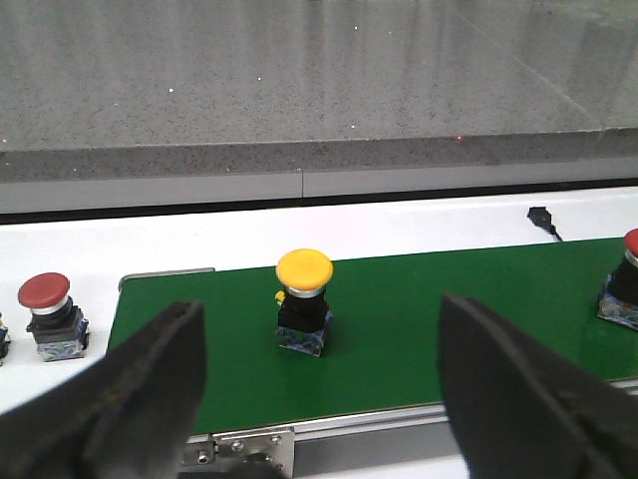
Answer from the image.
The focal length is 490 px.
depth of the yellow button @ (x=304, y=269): 33.0 cm
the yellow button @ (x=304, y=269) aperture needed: 3.8 cm
